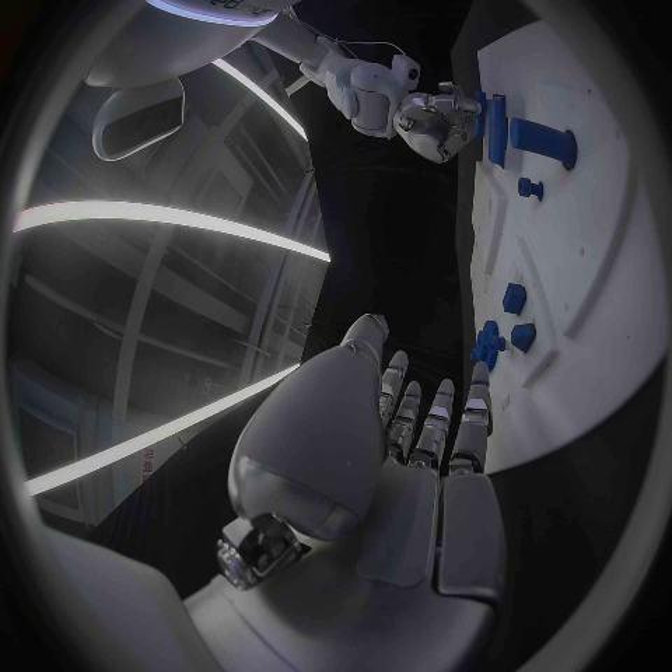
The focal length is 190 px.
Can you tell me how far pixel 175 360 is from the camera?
1739 mm

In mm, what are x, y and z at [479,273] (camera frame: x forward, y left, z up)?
(277, -253, 90)

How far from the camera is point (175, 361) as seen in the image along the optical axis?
5.714 feet

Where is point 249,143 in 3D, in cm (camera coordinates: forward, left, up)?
(194.8, 123.1, 215.4)

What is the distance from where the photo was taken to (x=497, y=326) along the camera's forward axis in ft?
0.60

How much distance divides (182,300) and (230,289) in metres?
0.63

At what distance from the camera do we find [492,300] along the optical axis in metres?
0.21

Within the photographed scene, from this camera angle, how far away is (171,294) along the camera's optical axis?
1504 mm

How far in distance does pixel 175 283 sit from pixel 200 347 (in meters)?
0.71

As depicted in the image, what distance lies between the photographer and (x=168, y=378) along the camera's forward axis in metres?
1.68

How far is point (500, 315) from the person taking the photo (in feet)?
0.58

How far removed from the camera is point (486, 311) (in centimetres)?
23.4

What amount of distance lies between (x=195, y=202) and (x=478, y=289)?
2.58 m

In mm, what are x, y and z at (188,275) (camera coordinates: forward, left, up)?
(1643, 1633, 536)

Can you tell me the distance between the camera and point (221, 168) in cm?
175.7
